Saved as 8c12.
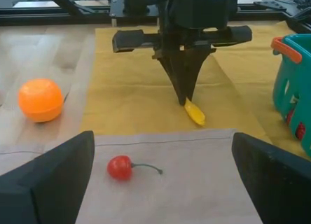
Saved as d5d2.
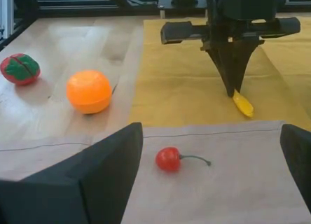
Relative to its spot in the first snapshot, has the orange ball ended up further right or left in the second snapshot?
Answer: Right
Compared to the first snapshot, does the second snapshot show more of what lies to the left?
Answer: Yes
